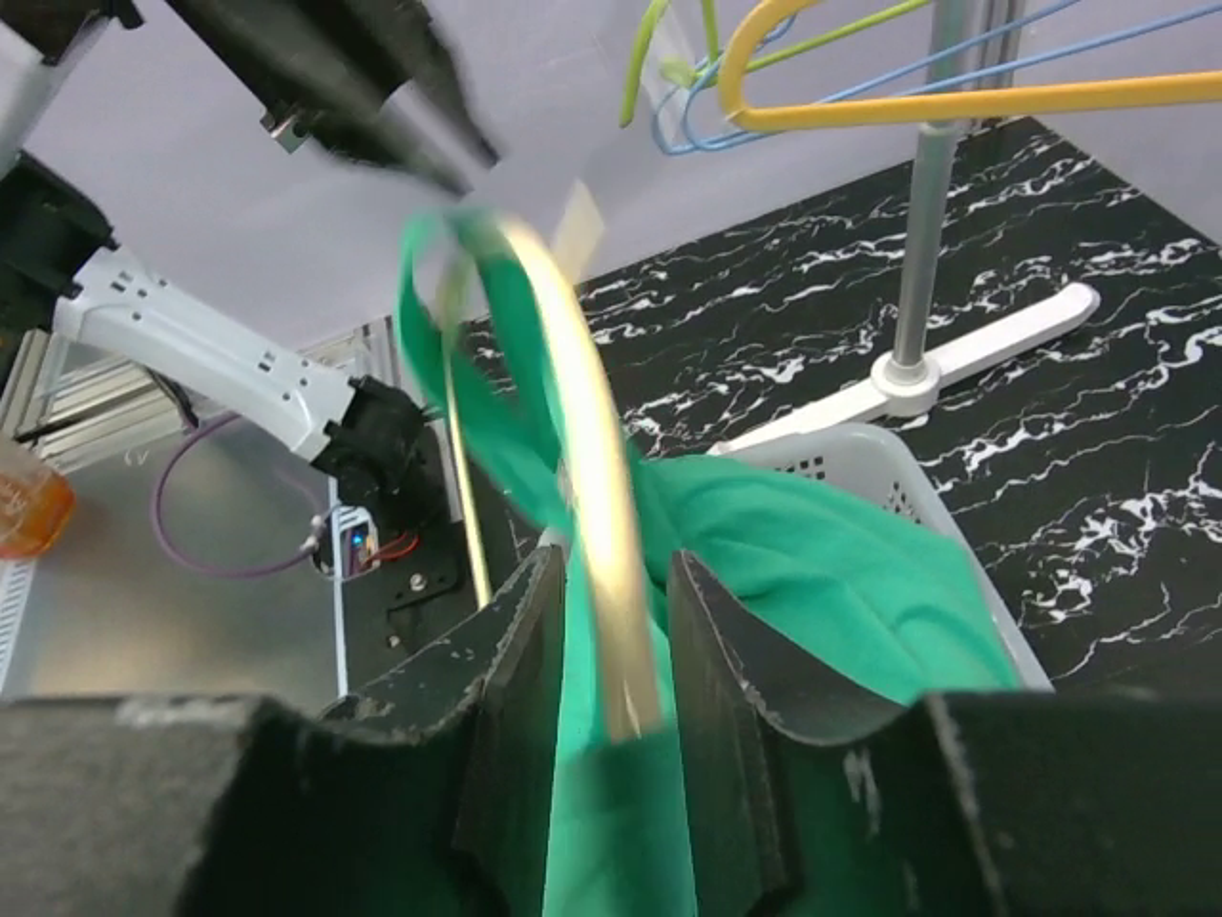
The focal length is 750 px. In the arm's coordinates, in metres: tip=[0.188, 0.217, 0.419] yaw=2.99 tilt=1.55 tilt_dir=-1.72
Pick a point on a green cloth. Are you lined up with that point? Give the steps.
Green cloth: at (860, 583)
Going straight down, the gripper lands at: (609, 563)
Error right in the image ≈ 0.085 m
Error up in the image ≈ 0.126 m, ignoring height (the point only appears below the landing spot because of the viewpoint)
Image right, in the arm's axes = (cos(yaw), sin(yaw)) = (cos(2.99), sin(2.99)) = (-0.989, 0.151)
Image up, in the arm's axes = (-sin(yaw), cos(yaw)) = (-0.151, -0.989)
Move = error right · image right + error up · image up = 0.085 · (-0.989, 0.151) + 0.126 · (-0.151, -0.989) = (-0.103, -0.112) m
Target = tip + move = (0.188, 0.217) + (-0.103, -0.112) = (0.085, 0.105) m
Length of the move = √((-0.103)² + (-0.112)²) = 0.152 m
Lined up (within 0.02 m)? 0.152 ≥ 0.02, so no
